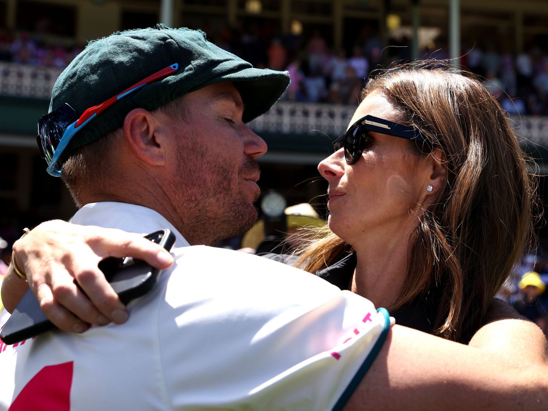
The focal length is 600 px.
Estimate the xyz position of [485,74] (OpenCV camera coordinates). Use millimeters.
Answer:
(5298, -3263, 14912)

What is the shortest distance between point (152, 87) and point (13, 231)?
11934 millimetres

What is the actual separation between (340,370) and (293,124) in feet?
40.5

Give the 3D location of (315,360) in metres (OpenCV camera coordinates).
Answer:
(0.07, 0.27, 1.04)

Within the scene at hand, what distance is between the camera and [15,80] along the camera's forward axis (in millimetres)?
12026

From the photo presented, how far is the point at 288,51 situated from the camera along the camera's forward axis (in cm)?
1478

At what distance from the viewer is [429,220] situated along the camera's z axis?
196cm

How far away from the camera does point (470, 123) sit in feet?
6.46

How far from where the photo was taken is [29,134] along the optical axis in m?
12.1

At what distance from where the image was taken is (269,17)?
17.1 metres

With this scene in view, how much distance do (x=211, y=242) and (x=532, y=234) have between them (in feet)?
3.67

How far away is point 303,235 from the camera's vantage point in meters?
2.71

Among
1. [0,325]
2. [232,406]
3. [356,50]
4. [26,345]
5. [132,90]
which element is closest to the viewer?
[232,406]

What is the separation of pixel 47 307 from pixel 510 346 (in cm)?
94

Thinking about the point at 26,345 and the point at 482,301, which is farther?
the point at 482,301

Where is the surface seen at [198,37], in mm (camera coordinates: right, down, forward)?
(-211, -471, 1682)

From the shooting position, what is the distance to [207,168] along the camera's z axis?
1658 millimetres

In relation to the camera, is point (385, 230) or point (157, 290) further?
point (385, 230)

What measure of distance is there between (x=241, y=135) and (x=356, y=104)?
11.2 m

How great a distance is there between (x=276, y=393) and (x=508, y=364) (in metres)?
0.46

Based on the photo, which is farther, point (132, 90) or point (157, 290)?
point (132, 90)

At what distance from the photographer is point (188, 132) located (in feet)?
5.34

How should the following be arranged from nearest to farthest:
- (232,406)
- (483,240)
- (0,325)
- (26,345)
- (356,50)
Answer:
(232,406) < (26,345) < (483,240) < (0,325) < (356,50)
